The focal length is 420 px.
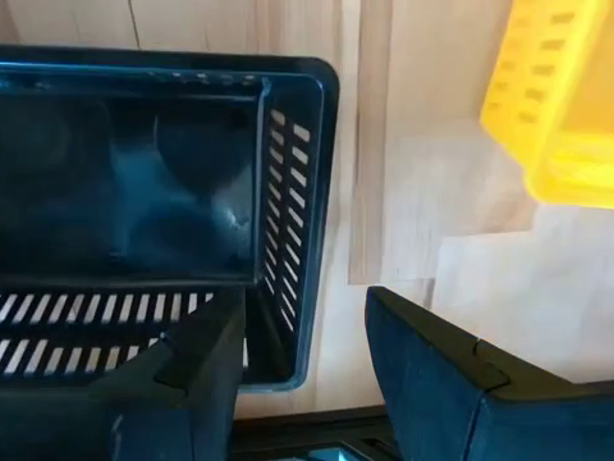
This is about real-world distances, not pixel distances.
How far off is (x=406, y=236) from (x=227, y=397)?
13.6cm

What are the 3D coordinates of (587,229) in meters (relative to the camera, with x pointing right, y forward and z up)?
(0.138, 0.214, 0.000)

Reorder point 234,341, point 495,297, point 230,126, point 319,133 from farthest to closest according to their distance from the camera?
1. point 495,297
2. point 230,126
3. point 319,133
4. point 234,341

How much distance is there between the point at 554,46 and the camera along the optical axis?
131 millimetres

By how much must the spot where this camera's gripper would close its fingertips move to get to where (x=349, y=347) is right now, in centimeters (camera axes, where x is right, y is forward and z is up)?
(2.1, 11.2, -4.2)

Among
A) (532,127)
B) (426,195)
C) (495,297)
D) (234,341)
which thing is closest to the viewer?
(234,341)

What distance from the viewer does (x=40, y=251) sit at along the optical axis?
167mm

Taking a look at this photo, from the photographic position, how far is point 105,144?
15.3cm

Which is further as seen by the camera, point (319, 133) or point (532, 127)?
point (532, 127)

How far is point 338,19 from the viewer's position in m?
0.15

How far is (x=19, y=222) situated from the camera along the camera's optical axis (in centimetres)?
16.0

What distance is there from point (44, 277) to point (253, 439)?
0.14 meters

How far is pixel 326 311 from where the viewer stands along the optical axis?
20.8cm

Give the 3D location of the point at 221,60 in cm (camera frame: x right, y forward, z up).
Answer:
(-2.1, 10.0, 4.1)

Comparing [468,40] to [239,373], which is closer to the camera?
[239,373]

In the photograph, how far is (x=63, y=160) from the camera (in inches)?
6.02

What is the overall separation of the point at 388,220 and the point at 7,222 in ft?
0.53

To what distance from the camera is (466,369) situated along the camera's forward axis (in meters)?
0.07

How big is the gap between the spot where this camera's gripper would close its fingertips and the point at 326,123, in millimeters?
48

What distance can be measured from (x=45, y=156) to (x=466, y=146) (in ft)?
0.56

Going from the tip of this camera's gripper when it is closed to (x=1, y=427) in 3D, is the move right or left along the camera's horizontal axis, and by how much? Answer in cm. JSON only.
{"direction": "left", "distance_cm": 2.7}

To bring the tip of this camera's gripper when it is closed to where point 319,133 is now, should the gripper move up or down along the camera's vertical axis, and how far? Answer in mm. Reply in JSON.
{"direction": "up", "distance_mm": 46}

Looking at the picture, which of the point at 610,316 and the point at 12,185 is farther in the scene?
the point at 610,316

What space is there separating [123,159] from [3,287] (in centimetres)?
8.0

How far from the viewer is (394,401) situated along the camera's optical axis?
0.291 ft

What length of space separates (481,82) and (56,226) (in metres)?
0.18

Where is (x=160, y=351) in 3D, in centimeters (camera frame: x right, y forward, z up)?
(-2.5, 6.7, -2.0)
